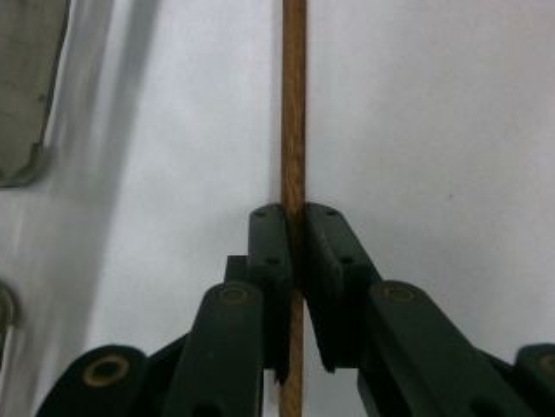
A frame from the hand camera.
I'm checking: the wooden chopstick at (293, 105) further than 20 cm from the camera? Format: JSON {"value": false}
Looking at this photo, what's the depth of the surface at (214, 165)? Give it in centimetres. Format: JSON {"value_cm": 10.7}
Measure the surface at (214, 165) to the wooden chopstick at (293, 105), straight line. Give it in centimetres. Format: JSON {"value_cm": 2.8}
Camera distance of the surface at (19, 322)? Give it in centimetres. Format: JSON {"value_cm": 11.0}
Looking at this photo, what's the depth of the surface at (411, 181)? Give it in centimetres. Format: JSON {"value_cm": 10.9}
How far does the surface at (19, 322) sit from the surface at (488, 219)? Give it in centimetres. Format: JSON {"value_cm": 14.2}
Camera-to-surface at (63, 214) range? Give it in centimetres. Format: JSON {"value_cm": 10.7}
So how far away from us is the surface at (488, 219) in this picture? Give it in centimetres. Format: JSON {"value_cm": 11.1}
